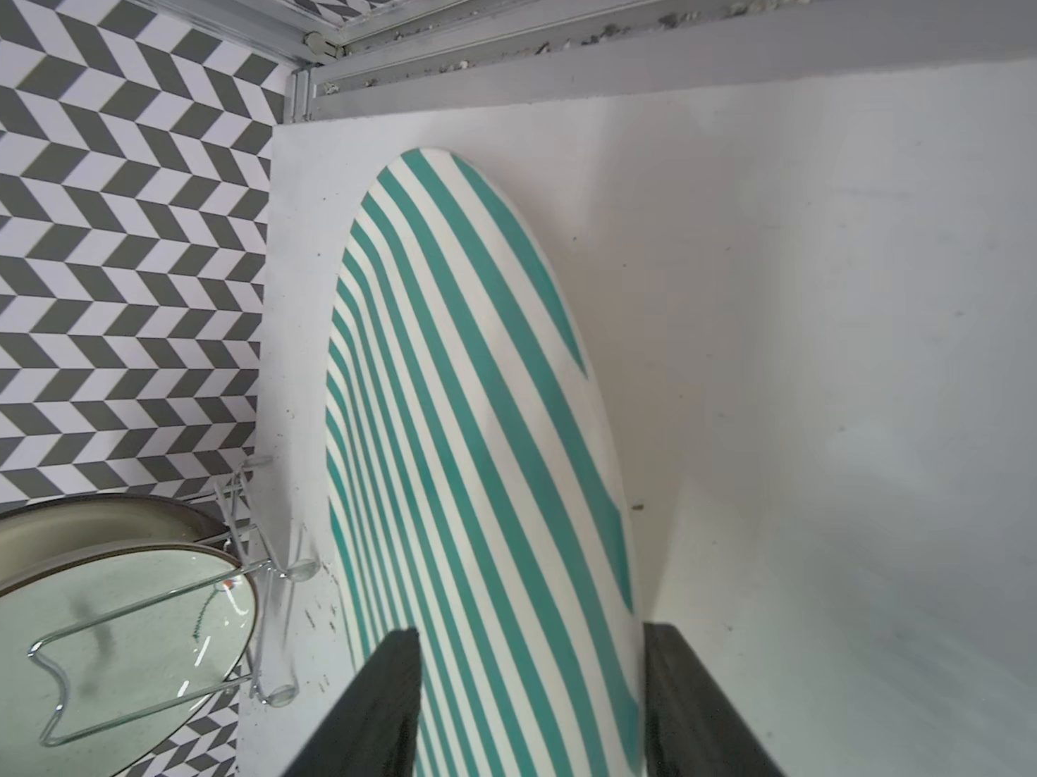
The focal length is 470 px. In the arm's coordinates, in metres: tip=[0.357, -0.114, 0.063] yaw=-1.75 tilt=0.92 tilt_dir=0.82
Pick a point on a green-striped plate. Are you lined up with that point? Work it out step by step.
Green-striped plate: at (469, 407)
Where the gripper would land if lowered straight down: (478, 632)
Offset right in the picture ≈ -0.054 m
Offset up in the picture ≈ 0.034 m
Picture right, in the arm's axes = (cos(yaw), sin(yaw)) = (cos(-1.75), sin(-1.75)) = (-0.178, -0.984)
Picture up, in the arm's axes = (-sin(yaw), cos(yaw)) = (0.984, -0.178)
Move = offset right × picture right + offset up × picture up = -0.054 × (-0.178, -0.984) + 0.034 × (0.984, -0.178) = (0.043, 0.047) m
Target = tip + move = (0.357, -0.114) + (0.043, 0.047) = (0.400, -0.067) m
Length of the move = √(0.043² + 0.047²) = 0.064 m
Lined up (within 0.02 m)? 0.064 ≥ 0.02, so no
